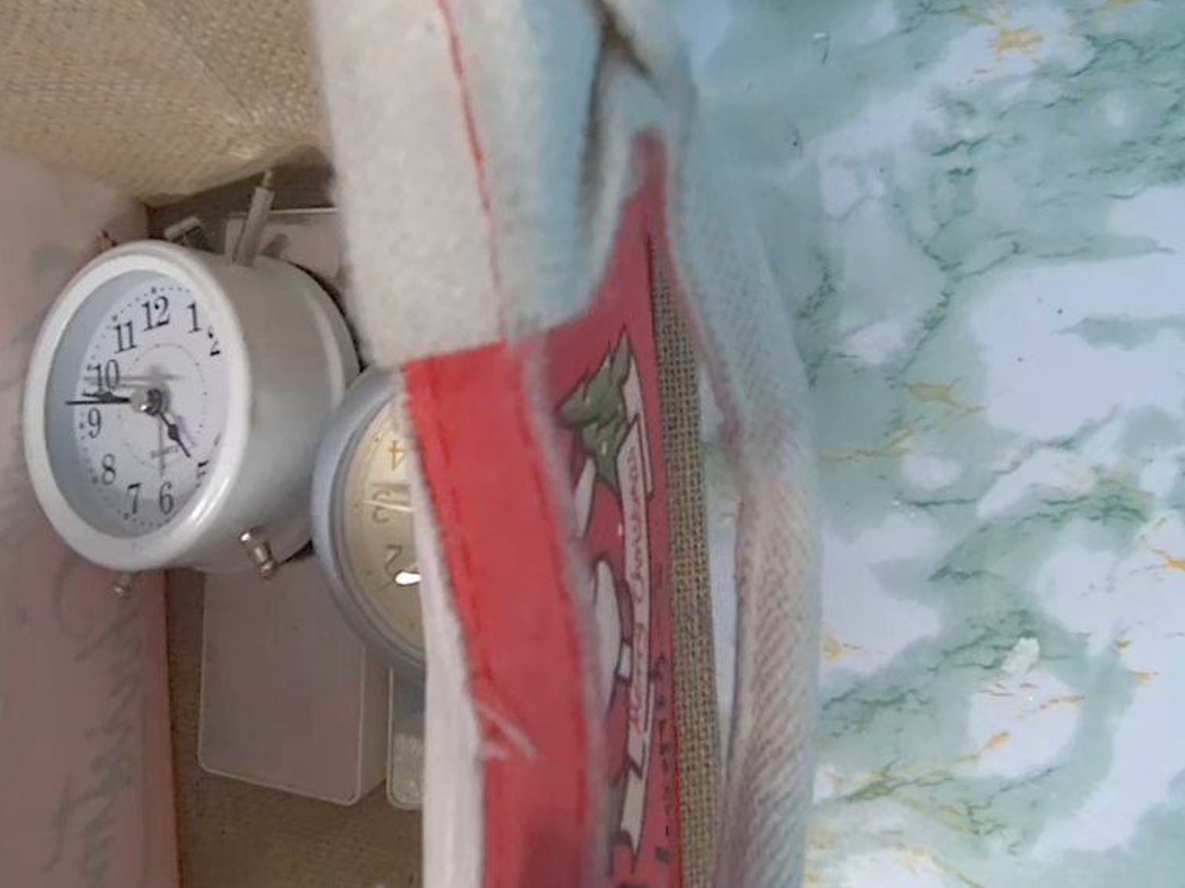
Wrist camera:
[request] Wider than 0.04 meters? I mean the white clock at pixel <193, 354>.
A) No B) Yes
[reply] B)
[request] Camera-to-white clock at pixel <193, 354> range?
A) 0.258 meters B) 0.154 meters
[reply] A)
